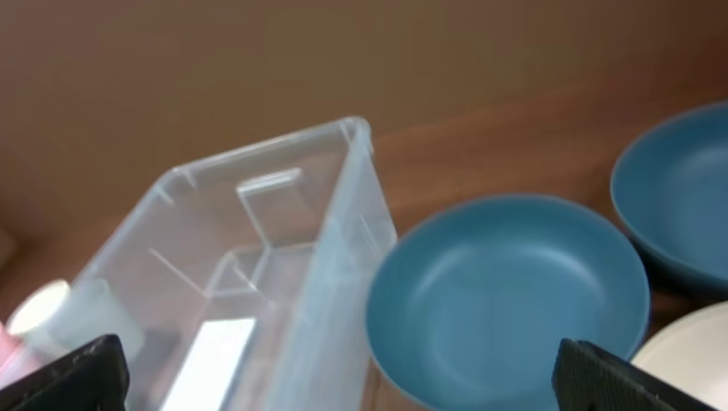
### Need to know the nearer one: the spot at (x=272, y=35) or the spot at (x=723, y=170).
The spot at (x=723, y=170).

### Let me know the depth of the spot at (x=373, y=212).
Around 434 mm.

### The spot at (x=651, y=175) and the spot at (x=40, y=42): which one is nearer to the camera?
The spot at (x=651, y=175).

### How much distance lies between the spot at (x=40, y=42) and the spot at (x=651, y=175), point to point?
Around 812 mm.

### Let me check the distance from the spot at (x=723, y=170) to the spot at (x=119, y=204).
Around 913 mm.

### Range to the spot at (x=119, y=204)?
Around 856 mm.

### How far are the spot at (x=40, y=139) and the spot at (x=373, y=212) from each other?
Around 689 mm.

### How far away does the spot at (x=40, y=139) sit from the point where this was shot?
Around 775 mm.

